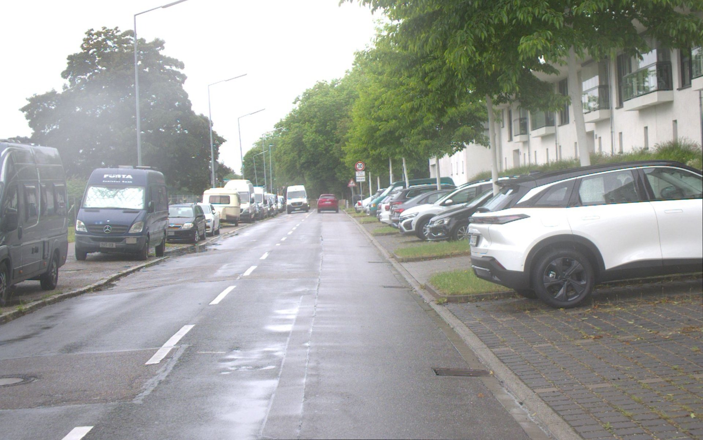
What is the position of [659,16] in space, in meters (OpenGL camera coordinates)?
(4.37, 2.78, -17.65)

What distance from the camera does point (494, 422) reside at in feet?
27.6

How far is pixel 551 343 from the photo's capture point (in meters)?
12.2

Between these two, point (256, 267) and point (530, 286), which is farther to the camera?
point (256, 267)

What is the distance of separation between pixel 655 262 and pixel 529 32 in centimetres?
458

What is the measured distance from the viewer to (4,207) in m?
20.0

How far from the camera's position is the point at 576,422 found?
8193 millimetres

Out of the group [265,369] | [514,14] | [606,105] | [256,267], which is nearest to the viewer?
[265,369]

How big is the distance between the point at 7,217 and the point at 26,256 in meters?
0.89

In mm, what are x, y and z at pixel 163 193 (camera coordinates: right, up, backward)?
(-5374, 649, -36274)

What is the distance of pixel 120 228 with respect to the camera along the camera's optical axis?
33954 millimetres

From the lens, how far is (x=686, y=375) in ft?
31.9

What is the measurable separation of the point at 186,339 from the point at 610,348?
4.44 m

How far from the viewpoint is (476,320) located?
1475cm

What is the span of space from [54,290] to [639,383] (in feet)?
51.3

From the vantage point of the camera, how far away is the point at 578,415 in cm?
841

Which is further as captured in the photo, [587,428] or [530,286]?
[530,286]

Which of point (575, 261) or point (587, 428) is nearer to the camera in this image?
point (587, 428)

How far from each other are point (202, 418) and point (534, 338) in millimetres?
4935

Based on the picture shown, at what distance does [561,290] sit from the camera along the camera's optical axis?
1485 centimetres

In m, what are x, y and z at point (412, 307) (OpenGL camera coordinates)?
(0.85, -1.24, -16.90)

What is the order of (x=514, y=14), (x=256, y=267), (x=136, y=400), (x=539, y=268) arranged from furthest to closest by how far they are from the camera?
(x=256, y=267) → (x=514, y=14) → (x=539, y=268) → (x=136, y=400)

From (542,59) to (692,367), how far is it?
7524 millimetres
